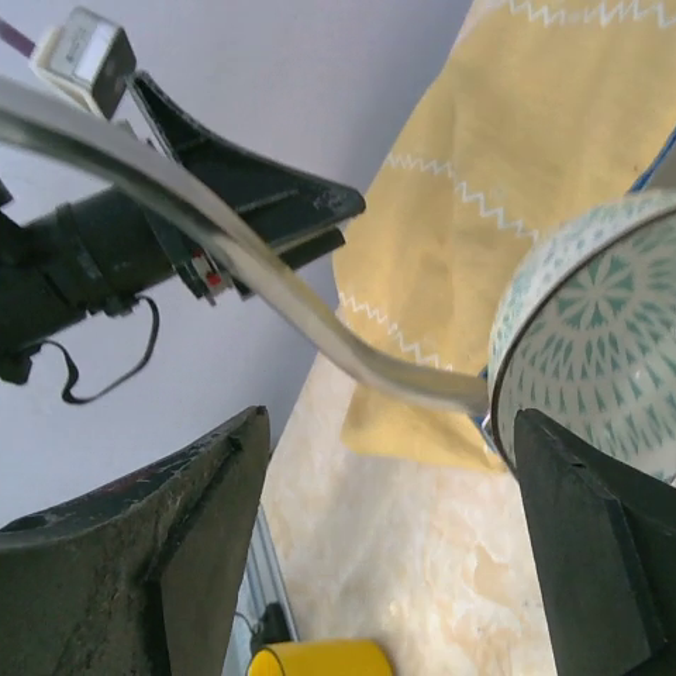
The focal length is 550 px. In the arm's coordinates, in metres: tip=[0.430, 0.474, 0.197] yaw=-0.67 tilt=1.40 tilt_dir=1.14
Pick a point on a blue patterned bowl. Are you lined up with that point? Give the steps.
Blue patterned bowl: pixel (652, 288)
Spot straight below the gripper: (495, 437)
Gap right in the picture: about 0.025 m
Gap up in the picture: about 0.064 m
Picture right, in the arm's axes = (cos(yaw), sin(yaw)) = (cos(-0.67), sin(-0.67)) = (0.784, -0.621)
Picture up, in the arm's axes = (-sin(yaw), cos(yaw)) = (0.621, 0.784)
Move = gap right * picture right + gap up * picture up = 0.025 * (0.784, -0.621) + 0.064 * (0.621, 0.784) = (0.059, 0.035) m
Goal = tip + move = (0.430, 0.474) + (0.059, 0.035) = (0.489, 0.509) m
Distance to move = sqrt(0.059^2 + 0.035^2) = 0.069 m
Lined up (within 0.02 m)? 0.069 >= 0.02, so no
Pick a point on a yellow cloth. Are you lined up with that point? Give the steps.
Yellow cloth: pixel (555, 99)
Spot straight below the gripper: (495, 437)
Gap right in the picture: about -0.034 m (as if seen from straight overhead; perspective puts the point's pixel right of the landing spot)
Gap up in the picture: about 0.241 m
Picture right, in the arm's axes = (cos(yaw), sin(yaw)) = (cos(-0.67), sin(-0.67)) = (0.784, -0.621)
Picture up, in the arm's axes = (-sin(yaw), cos(yaw)) = (0.621, 0.784)
Move = gap right * picture right + gap up * picture up = -0.034 * (0.784, -0.621) + 0.241 * (0.621, 0.784) = (0.123, 0.210) m
Goal = tip + move = (0.430, 0.474) + (0.123, 0.210) = (0.553, 0.684) m
Distance to move = sqrt(0.123^2 + 0.210^2) = 0.243 m
Lined up (within 0.02 m)? 0.243 >= 0.02, so no
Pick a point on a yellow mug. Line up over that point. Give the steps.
Yellow mug: pixel (352, 654)
Spot straight below the gripper: (495, 437)
Gap right in the picture: about -0.265 m
Gap up in the picture: about -0.092 m
Picture right, in the arm's axes = (cos(yaw), sin(yaw)) = (cos(-0.67), sin(-0.67)) = (0.784, -0.621)
Picture up, in the arm's axes = (-sin(yaw), cos(yaw)) = (0.621, 0.784)
Move = gap right * picture right + gap up * picture up = -0.265 * (0.784, -0.621) + (-0.092) * (0.621, 0.784) = (-0.265, 0.092) m
Goal = tip + move = (0.430, 0.474) + (-0.265, 0.092) = (0.165, 0.566) m
Distance to move = sqrt((-0.265)^2 + 0.092^2) = 0.281 m
Lined up to begin with (within 0.02 m)? 0.281 >= 0.02, so no
